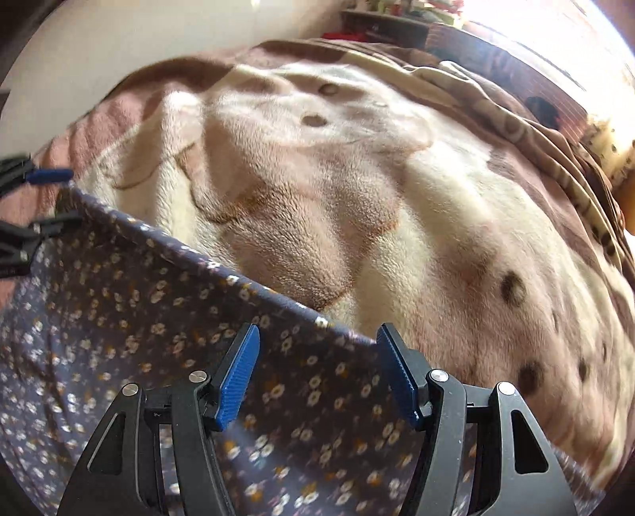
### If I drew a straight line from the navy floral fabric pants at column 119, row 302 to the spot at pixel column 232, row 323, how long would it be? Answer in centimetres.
About 9.5 centimetres.

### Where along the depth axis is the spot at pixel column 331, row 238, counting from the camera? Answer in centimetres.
About 18.2 centimetres.

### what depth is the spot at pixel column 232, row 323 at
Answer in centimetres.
About 13.5 centimetres.

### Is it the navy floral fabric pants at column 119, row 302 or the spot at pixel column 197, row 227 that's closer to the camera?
The navy floral fabric pants at column 119, row 302.

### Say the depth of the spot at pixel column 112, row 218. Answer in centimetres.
About 13.6 centimetres.

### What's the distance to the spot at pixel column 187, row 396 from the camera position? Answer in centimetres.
About 6.4 centimetres.

